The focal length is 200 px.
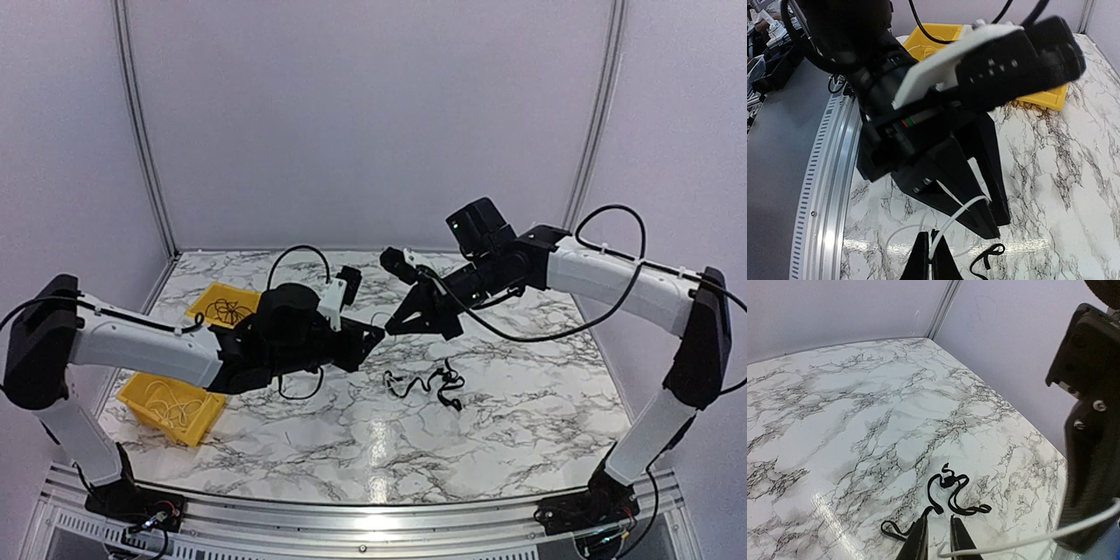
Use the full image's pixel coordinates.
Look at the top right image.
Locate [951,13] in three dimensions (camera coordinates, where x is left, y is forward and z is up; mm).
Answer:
(-78, 581, 419)

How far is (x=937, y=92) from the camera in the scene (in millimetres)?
121

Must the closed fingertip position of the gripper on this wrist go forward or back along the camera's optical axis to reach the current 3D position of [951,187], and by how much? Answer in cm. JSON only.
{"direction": "forward", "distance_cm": 1.7}

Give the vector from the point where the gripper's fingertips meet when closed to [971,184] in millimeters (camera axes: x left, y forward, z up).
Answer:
(-24, 20, 25)

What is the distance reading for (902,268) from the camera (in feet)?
0.865

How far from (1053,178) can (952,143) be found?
28.3cm

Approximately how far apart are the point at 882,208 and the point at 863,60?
25.9 cm

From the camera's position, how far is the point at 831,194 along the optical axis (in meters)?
0.350

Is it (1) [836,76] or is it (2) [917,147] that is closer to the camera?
(2) [917,147]

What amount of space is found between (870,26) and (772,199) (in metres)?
0.473

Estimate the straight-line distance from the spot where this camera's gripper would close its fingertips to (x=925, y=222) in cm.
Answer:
22.0

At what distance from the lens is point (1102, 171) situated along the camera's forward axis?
0.914 feet

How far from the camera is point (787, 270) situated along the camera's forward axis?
0.274 meters

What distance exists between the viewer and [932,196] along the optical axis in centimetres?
14.0

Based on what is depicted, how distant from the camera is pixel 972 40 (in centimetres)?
6.7

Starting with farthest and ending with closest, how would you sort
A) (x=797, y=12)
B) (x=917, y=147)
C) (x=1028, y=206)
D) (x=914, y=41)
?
(x=797, y=12), (x=914, y=41), (x=1028, y=206), (x=917, y=147)

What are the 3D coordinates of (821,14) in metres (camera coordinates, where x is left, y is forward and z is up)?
(0.059, 0.086, 0.069)

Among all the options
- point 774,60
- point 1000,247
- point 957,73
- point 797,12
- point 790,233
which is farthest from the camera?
point 774,60

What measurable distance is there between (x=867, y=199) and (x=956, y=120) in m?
0.274

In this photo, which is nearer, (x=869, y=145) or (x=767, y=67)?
(x=869, y=145)

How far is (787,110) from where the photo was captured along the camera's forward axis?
51.4 centimetres

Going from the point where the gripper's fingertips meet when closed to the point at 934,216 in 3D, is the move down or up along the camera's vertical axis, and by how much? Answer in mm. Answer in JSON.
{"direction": "down", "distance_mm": 71}

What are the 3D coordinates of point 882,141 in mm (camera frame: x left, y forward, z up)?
(23, 98, -1)

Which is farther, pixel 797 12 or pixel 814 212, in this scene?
pixel 797 12

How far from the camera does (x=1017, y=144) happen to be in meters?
0.341

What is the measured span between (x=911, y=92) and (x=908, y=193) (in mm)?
75

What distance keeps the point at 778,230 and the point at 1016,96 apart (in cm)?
49.1
